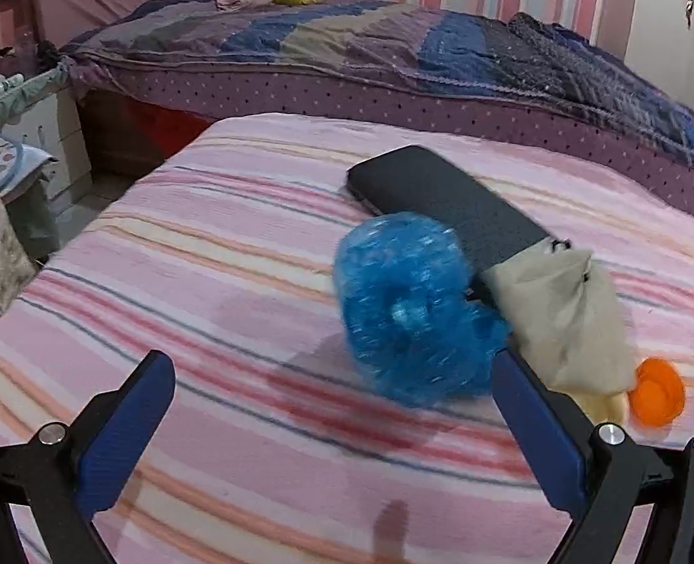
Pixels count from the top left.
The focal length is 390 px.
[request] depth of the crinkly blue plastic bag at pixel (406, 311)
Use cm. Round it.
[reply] About 13 centimetres
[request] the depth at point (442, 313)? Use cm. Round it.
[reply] About 13 centimetres
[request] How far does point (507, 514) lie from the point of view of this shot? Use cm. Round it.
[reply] About 13 centimetres
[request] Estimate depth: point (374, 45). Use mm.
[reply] About 721 millimetres
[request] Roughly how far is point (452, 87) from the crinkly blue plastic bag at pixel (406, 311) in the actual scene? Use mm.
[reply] About 665 millimetres
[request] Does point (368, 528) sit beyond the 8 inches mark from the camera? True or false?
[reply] False
